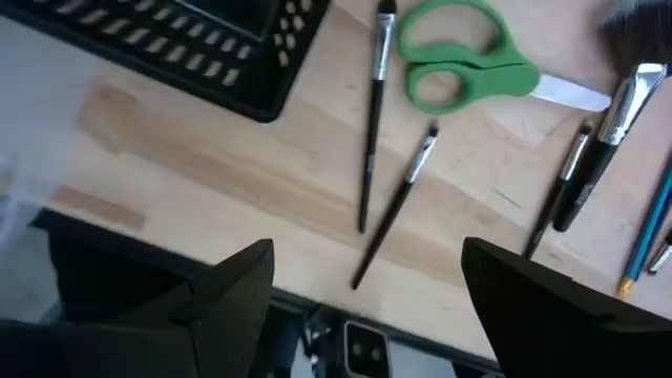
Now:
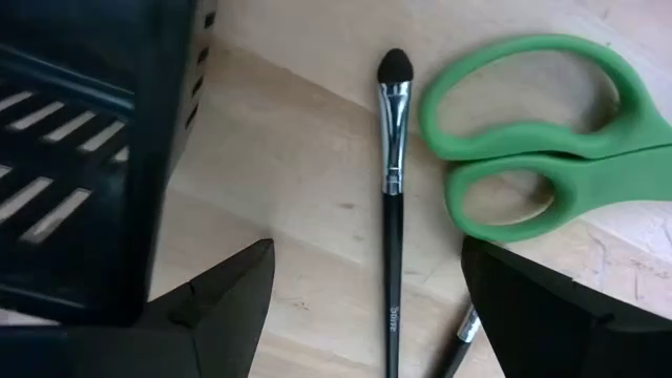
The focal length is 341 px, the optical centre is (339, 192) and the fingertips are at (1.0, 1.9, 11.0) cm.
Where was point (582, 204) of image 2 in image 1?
[476, 95]
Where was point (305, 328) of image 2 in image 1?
[315, 170]
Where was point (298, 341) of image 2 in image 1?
[310, 180]
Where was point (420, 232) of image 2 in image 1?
[391, 107]
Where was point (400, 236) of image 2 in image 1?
[380, 108]
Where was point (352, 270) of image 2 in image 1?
[348, 130]
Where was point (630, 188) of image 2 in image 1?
[501, 87]
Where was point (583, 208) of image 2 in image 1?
[477, 97]
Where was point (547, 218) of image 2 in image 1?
[458, 102]
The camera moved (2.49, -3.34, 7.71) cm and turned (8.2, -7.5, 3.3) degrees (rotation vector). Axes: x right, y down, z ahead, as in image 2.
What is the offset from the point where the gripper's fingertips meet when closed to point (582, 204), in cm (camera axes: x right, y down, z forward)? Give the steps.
Match in image 1: (476, 95)
Lens distortion: small
With the camera's turn undone = (476, 95) rotated by (-8.2, 7.5, -3.3) degrees = (521, 133)
Shift in y = 133 - 204 = -71 px
Pixels from centre = 133 - 192 = -59 px
Depth = (focal length * move down - pixels from centre * move ahead) / shift = (341 * (-3.34) - (-59) * 7.71) / (-71) = (-1138.94 - (-454.89)) / (-71) = -684.05 / (-71) = 9.6 cm
Right of the camera = (x - centre x) * depth / focal length = (582 - 339) * 9.6 / 341 = 6.8 cm
Down from the camera = (y - centre y) * depth / focal length = (204 - 192) * 9.6 / 341 = 0.3 cm
From the fingertips = (right, down, depth) - fingertips = (6.8, 0.3, 9.6) - (1.0, 1.9, 11.0) = (5.8, -1.6, -1.4) cm
Would closing now pinch that exact spot? no
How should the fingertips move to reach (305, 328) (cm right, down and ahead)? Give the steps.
Match in image 1: (315, 170)
Lens distortion: small
With the camera's turn undone = (315, 170) rotated by (-8.2, 7.5, -3.3) degrees = (360, 219)
Shift in y = 219 - 328 = -109 px
Pixels from centre = 219 - 192 = 27 px
Depth = (focal length * move down - pixels from centre * move ahead) / shift = (341 * (-3.34) - 27 * 7.71) / (-109) = (-1138.94 - 208.17) / (-109) = -1347.11 / (-109) = 12.4 cm
Right of the camera = (x - centre x) * depth / focal length = (305 - 339) * 12.4 / 341 = -1.2 cm
Down from the camera = (y - centre y) * depth / focal length = (328 - 192) * 12.4 / 341 = 4.9 cm
From the fingertips = (right, down, depth) - fingertips = (-1.2, 4.9, 12.4) - (1.0, 1.9, 11.0) = (-2.2, 3.0, 1.4) cm
Would closing now pinch that exact spot? no
